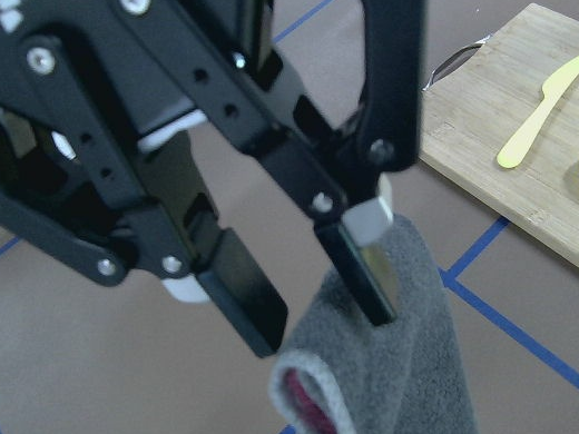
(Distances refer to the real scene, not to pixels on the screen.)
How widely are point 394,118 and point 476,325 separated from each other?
0.360 m

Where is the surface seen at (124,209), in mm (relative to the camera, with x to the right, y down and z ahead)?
(-41, -2, 129)

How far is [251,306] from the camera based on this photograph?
14.5cm

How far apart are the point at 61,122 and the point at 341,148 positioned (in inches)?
2.46

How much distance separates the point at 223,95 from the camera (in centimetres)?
10.7

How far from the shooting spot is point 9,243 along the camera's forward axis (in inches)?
24.65

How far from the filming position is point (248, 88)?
0.106 meters

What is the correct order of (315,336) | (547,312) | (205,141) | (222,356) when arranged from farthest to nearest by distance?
(205,141) > (222,356) > (547,312) > (315,336)

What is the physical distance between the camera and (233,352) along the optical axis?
1.542ft

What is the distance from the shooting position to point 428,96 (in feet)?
1.823

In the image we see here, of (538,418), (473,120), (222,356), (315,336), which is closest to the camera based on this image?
(315,336)

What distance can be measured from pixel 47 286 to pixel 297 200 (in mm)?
531

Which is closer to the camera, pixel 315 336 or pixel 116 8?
pixel 116 8

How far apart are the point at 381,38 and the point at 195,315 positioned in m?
0.437

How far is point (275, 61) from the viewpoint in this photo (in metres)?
0.117

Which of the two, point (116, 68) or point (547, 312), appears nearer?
point (116, 68)

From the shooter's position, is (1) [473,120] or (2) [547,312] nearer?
(2) [547,312]

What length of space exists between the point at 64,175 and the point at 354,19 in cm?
61.8

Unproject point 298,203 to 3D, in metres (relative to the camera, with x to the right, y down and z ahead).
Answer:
(0.002, -0.003, 0.121)

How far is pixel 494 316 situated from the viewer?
0.423 meters

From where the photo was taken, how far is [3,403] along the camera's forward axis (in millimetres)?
506

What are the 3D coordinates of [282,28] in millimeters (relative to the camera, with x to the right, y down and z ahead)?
(-10, -261, 717)

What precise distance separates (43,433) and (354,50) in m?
0.541
